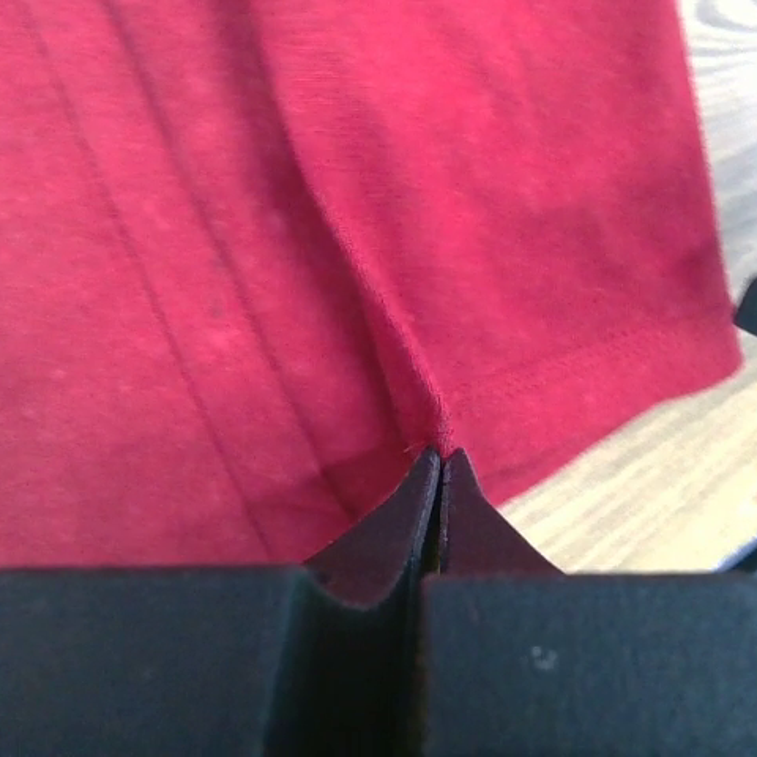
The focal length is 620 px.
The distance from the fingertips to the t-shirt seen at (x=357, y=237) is six centimetres.
